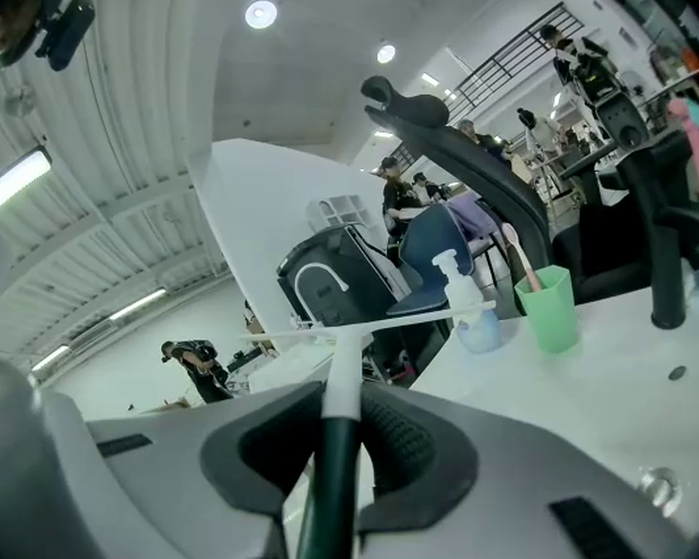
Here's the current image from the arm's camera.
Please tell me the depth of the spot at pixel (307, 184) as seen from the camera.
About 294.5 cm

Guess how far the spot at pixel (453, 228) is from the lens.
About 92.7 cm

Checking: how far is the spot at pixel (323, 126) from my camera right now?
About 529.8 cm

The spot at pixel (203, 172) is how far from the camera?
About 135.4 cm

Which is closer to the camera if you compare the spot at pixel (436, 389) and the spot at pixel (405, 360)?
The spot at pixel (436, 389)

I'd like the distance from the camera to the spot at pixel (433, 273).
About 110.7 cm

